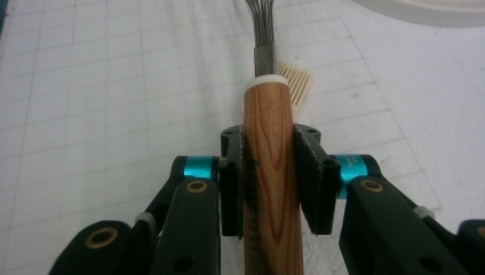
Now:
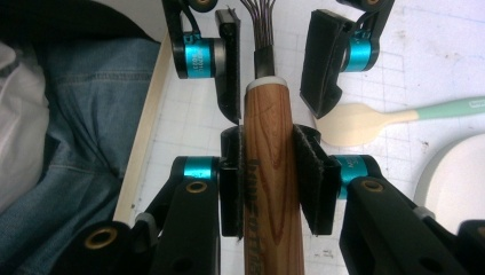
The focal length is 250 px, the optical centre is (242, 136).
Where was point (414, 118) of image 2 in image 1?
out of view
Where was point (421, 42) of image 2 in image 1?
out of view
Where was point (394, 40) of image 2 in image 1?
out of view
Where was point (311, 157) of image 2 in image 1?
on the gripper
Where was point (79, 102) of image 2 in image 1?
out of view
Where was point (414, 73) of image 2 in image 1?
out of view
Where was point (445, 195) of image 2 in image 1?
out of view
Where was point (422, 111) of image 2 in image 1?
out of view
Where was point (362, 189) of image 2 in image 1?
on the gripper
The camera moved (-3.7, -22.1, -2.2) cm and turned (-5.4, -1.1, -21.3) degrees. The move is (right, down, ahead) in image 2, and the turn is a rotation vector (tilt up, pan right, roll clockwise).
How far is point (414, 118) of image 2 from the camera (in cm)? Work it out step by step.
Match in image 1: out of view, so can't triangulate
Depth by eye ≈ 24.3 cm
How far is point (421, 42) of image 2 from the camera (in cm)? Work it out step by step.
Match in image 1: out of view, so can't triangulate
Depth by eye ≈ 27.8 cm
